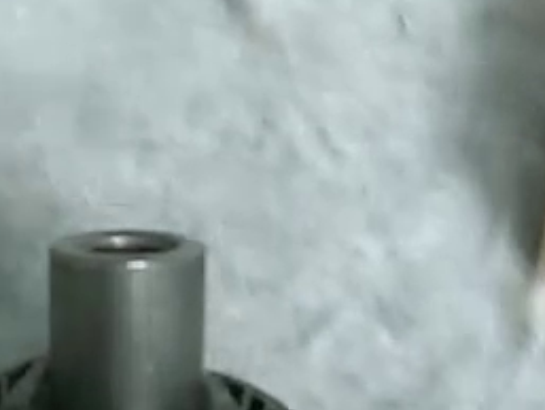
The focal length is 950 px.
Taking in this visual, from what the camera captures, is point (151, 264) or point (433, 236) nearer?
point (151, 264)

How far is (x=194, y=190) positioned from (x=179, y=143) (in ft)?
0.042

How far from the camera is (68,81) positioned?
21.9cm

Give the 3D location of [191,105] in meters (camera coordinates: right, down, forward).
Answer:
(-0.019, -0.023, 0.220)

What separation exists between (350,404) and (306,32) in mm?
96

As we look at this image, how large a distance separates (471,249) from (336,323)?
36 mm

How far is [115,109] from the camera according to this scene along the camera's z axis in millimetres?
217

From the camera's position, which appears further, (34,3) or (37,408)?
(34,3)

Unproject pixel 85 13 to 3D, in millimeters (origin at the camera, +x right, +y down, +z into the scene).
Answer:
(-46, -47, 231)

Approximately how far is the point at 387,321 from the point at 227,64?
7.3cm

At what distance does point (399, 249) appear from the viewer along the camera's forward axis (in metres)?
0.208

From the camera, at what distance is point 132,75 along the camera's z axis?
0.222 metres

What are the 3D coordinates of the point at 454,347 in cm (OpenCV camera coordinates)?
(3.6, 2.9, 19.7)

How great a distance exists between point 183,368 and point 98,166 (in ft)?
0.334

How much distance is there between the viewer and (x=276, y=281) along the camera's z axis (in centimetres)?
19.9

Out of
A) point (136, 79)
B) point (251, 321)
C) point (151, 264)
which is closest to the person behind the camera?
point (151, 264)

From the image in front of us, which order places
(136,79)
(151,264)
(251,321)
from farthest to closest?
(136,79), (251,321), (151,264)

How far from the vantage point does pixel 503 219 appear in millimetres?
216

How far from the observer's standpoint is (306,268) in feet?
0.662

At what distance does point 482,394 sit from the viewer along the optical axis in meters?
0.192

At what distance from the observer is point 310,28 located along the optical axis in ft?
0.784

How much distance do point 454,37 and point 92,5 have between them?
0.297 feet

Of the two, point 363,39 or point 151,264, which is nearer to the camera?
point 151,264
